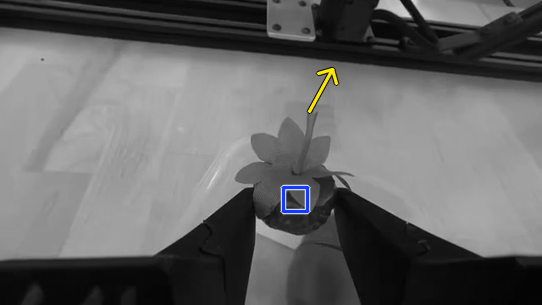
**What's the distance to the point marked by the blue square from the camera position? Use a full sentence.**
The distance from the camera to the point marked by the blue square is 0.096 m.

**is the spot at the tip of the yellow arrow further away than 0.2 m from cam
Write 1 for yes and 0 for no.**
1

